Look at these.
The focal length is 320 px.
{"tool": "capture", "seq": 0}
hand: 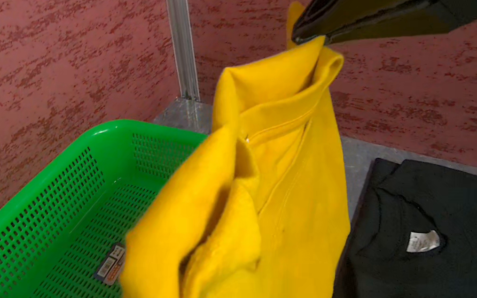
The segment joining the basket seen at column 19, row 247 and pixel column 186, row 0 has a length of 53.9 centimeters.
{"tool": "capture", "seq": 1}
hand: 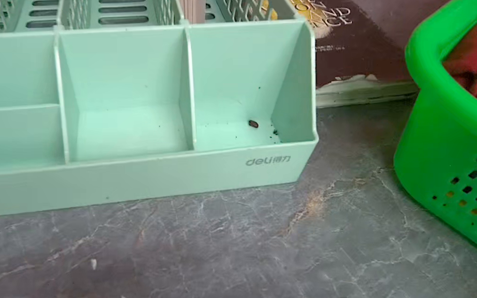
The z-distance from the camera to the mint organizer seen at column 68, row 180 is 18.1 centimeters.
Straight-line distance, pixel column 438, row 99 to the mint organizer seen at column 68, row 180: 21.2 centimeters.
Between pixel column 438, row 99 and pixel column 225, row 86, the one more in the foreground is pixel column 438, row 99.
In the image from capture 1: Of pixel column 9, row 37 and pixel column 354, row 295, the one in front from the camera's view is pixel column 9, row 37.
